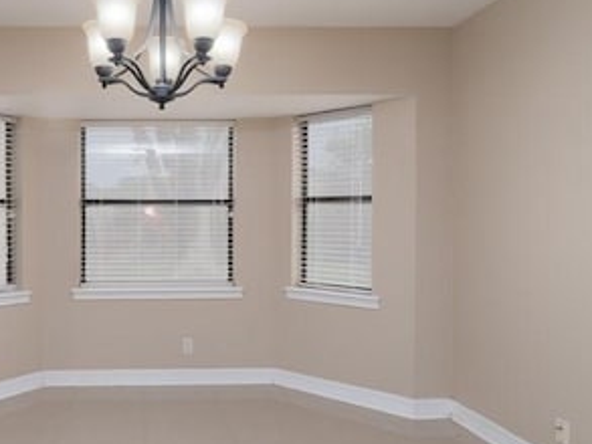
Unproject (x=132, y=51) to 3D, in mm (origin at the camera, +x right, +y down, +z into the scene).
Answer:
(-1045, -1090, 3725)

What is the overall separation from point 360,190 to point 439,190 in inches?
19.7

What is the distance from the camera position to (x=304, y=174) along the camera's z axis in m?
4.51

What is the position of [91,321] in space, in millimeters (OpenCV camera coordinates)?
(-1489, 732, 4208)

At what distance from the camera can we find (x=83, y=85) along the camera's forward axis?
353 cm

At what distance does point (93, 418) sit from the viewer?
3682 mm

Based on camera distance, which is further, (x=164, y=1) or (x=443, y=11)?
(x=443, y=11)

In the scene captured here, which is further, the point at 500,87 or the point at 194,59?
the point at 500,87

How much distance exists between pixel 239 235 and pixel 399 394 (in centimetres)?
151

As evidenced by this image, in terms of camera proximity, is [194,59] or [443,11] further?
[443,11]

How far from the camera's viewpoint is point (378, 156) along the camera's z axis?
4.16m

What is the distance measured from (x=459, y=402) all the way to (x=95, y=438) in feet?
7.31

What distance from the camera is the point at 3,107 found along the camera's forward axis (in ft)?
12.2

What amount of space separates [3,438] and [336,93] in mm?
2908

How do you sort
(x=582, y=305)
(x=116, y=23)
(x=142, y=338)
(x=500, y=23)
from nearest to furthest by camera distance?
(x=116, y=23) → (x=582, y=305) → (x=500, y=23) → (x=142, y=338)

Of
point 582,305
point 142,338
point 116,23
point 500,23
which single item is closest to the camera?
point 116,23

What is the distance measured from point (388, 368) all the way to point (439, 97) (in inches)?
68.3

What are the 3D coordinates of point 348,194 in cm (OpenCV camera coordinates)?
(32, -19, 433)

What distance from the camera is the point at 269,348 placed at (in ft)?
14.9

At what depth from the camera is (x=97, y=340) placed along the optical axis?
422 centimetres

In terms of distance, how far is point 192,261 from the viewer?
448cm

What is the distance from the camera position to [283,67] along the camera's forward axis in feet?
12.6

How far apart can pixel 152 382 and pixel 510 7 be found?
3.23 metres
